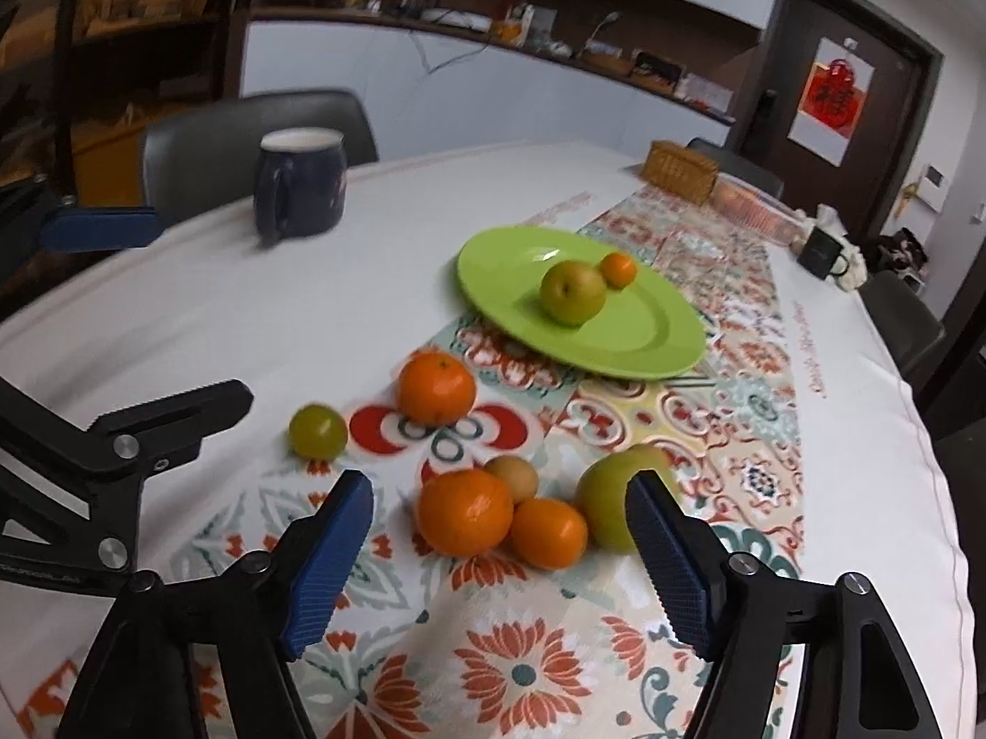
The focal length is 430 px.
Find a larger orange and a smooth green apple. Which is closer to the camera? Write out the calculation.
Larger orange: at (463, 512), depth ≈ 16.0 cm
Smooth green apple: at (572, 290), depth ≈ 30.1 cm
Comparison: 16.0 < 30.1
Answer: larger orange
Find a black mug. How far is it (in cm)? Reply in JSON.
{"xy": [300, 177], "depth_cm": 31.3}
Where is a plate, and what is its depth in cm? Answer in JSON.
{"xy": [646, 332], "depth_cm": 34.8}
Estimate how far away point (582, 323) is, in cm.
33.4
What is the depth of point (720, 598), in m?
0.066
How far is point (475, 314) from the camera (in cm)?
32.2
